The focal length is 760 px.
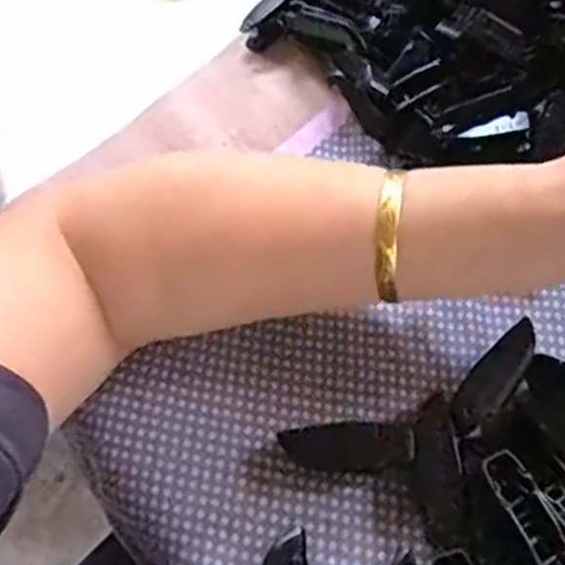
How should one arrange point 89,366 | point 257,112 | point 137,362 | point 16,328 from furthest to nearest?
point 257,112 → point 137,362 → point 89,366 → point 16,328

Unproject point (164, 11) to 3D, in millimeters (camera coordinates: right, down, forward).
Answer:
(-72, -166, 457)

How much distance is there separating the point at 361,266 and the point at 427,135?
0.094 meters

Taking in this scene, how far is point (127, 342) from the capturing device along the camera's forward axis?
0.323 metres

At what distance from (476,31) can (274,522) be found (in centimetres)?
24.8

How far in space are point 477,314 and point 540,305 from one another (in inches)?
1.17

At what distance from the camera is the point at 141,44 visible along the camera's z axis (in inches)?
17.94

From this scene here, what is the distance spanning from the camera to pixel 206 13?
0.453 m

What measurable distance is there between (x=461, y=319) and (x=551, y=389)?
1.98 inches

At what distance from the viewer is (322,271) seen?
0.308 m

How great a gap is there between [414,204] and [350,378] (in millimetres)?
93

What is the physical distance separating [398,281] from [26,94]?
0.267m

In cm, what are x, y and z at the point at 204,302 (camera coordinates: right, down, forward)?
(-3.0, 0.8, 31.1)

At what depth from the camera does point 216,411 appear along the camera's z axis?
1.122ft

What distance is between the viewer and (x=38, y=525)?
53.5cm

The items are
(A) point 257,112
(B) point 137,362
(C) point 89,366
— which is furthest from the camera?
(A) point 257,112

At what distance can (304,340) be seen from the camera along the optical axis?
352 millimetres

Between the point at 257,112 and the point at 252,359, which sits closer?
the point at 252,359

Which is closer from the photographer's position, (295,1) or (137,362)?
(137,362)

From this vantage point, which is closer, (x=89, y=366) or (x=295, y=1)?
(x=89, y=366)

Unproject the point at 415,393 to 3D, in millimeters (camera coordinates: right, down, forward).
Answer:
(59, 48, 335)

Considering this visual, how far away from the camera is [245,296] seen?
0.311 metres

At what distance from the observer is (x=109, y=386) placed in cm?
35.0
